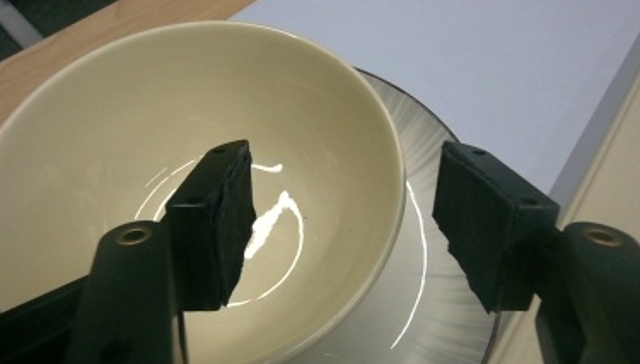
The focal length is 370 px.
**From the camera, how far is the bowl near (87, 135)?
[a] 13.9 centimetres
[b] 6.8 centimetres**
a

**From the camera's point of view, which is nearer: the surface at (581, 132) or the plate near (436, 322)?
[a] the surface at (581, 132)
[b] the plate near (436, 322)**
b

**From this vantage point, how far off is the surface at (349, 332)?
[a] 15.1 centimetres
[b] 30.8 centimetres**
a

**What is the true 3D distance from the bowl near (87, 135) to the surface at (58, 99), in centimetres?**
1.6 centimetres

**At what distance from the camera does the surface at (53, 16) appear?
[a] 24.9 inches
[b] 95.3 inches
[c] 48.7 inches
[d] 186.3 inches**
c

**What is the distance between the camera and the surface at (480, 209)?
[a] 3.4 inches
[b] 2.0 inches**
a

